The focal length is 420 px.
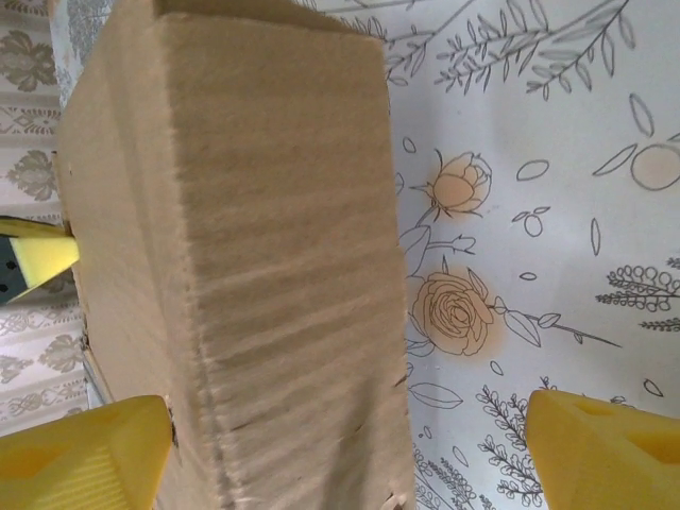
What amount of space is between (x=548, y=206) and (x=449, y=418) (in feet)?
0.248

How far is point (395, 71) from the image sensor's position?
0.424 feet

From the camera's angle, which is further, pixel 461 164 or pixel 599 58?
pixel 461 164

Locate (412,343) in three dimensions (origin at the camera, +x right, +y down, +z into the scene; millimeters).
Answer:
(24, 31, 143)

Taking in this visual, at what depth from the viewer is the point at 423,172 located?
12.8 centimetres

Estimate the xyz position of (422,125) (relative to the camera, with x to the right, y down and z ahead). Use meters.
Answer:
(0.024, -0.039, 0.125)

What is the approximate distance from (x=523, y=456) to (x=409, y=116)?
10.6 cm

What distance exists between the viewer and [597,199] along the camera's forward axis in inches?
3.71

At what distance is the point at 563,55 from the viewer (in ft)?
0.309

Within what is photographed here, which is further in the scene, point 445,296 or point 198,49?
point 445,296

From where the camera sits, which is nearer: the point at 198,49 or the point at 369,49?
the point at 198,49

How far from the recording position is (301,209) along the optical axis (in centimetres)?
7.9

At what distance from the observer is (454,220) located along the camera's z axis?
0.123 metres

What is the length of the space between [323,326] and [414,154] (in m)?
0.069

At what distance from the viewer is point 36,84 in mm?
521

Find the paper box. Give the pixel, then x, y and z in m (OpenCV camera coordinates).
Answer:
(266, 266), at (-0.014, 0.002, 0.076)

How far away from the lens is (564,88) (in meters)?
0.095

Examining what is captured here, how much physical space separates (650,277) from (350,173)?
0.227 ft
